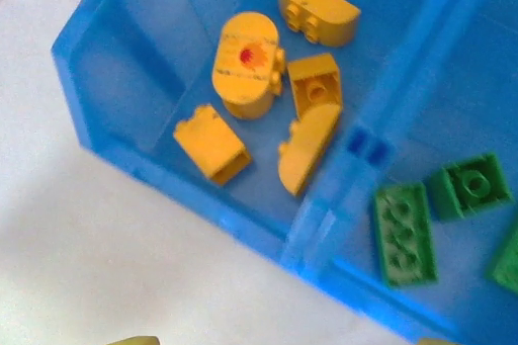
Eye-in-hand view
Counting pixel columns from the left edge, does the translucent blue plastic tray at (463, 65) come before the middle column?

No

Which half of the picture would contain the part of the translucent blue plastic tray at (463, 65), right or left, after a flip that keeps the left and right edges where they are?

Right

